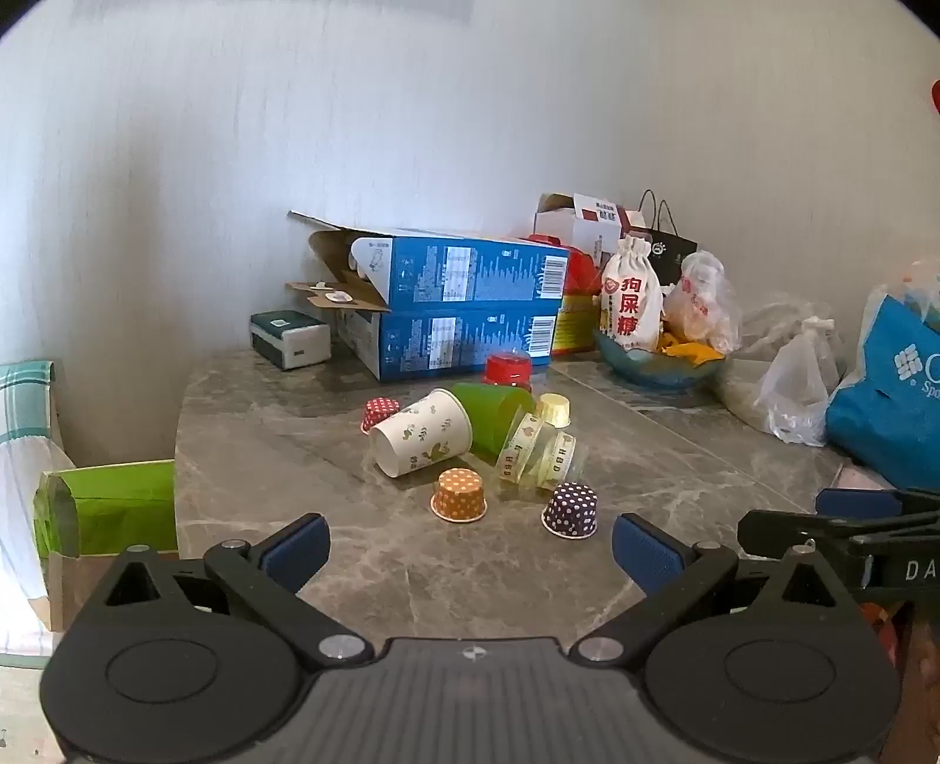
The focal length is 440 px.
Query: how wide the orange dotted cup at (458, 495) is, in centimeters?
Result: 4.6 cm.
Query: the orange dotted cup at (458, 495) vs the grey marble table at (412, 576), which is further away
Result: The orange dotted cup.
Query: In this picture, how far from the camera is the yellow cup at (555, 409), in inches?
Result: 21.4 in.
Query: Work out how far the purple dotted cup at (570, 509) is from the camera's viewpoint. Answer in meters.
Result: 0.356 m.
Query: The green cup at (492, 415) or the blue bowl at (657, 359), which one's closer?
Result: The green cup.
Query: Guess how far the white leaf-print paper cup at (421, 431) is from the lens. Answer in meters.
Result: 0.406 m.
